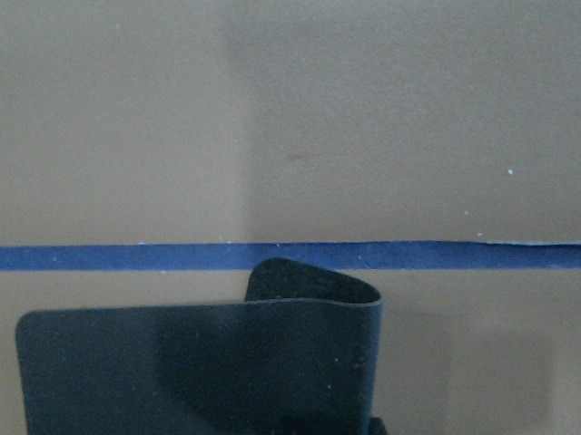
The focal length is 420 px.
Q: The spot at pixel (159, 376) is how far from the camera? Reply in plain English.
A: About 148 mm from the camera.
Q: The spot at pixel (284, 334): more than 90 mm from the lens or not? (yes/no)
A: Yes
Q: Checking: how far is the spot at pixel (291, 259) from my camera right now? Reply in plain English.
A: Estimated at 155 mm.
